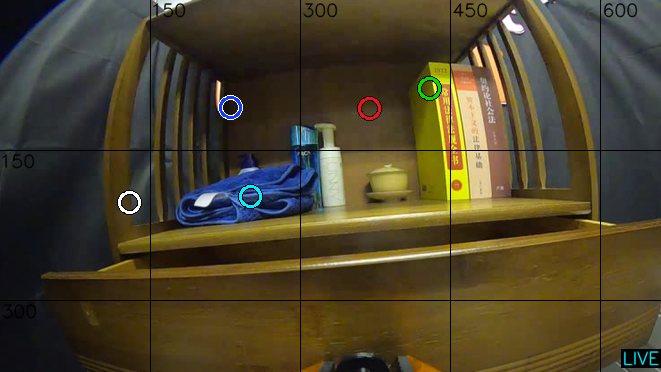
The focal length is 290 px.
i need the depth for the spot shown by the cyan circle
about 36 cm
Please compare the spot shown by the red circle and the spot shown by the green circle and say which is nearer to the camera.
the spot shown by the green circle
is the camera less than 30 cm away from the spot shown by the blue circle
no
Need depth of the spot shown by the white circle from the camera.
about 31 cm
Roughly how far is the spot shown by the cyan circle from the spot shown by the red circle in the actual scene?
about 38 cm
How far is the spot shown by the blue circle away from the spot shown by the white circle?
about 40 cm
